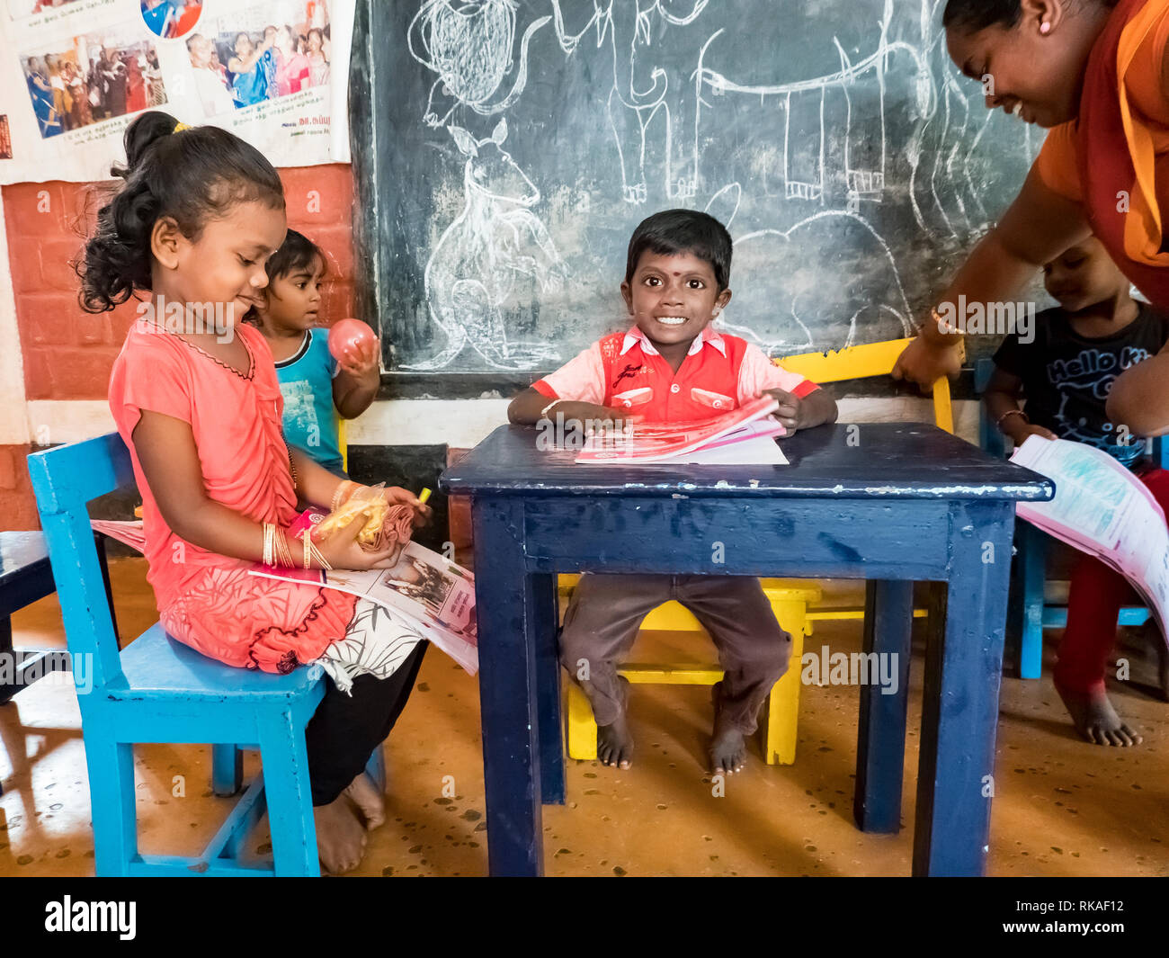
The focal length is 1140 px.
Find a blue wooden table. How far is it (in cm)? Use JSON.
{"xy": [758, 532], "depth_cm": 113.7}
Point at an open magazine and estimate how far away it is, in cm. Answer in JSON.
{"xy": [392, 590], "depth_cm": 134.6}
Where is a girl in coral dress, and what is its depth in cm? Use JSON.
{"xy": [237, 456], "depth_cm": 132.0}
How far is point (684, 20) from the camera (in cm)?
201.1
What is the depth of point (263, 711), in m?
1.212
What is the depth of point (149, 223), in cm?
127.8
